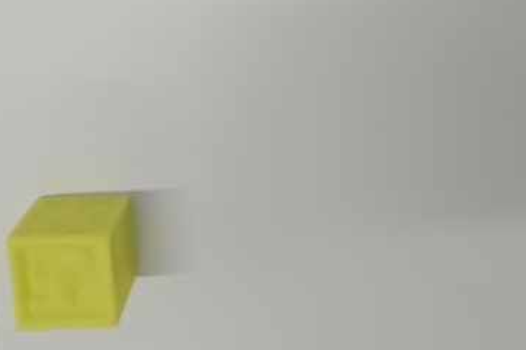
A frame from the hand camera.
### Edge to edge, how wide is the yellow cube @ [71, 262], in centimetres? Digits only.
7.2

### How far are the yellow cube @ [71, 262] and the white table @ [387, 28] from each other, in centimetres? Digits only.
21.3

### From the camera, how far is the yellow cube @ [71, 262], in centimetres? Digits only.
39.2

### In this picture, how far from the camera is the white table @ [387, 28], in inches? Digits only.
16.2

